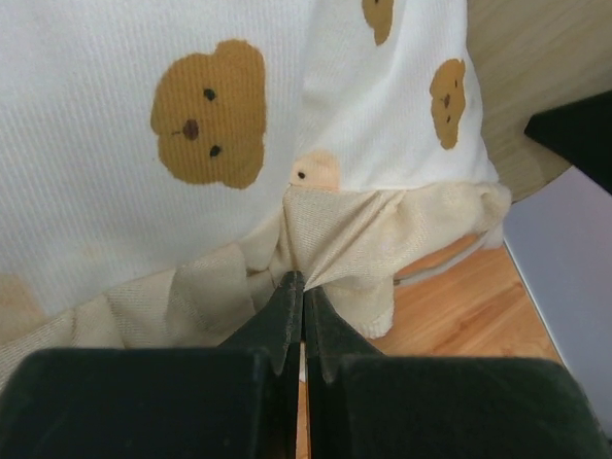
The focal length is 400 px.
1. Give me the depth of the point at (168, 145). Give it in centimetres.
~10.0 cm
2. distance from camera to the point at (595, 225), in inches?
~19.7 in
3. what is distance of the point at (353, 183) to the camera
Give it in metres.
~0.150 m
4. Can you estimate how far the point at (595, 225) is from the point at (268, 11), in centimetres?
~54.7 cm
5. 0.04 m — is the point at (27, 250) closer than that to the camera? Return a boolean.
false
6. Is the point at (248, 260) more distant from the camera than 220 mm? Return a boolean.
false
